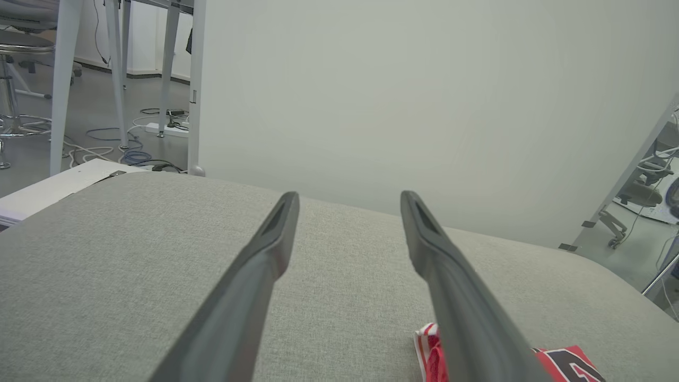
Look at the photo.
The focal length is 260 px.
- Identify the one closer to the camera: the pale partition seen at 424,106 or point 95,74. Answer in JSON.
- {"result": "pale partition seen at 424,106"}
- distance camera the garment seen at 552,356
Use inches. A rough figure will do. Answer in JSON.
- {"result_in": 10}
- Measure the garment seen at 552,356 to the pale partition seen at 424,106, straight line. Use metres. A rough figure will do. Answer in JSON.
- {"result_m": 0.54}
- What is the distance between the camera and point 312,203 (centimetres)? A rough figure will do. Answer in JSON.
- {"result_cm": 49}
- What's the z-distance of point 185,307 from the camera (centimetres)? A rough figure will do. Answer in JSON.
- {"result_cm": 24}
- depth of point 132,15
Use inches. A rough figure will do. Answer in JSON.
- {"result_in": 90}
